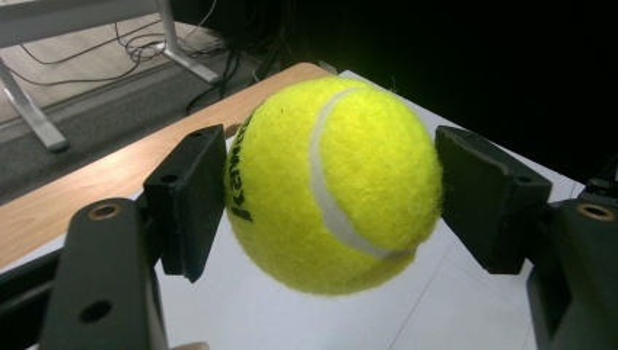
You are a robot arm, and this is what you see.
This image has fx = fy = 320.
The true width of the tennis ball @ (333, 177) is 0.066 m.
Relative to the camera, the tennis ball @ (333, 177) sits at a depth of 0.082 m.
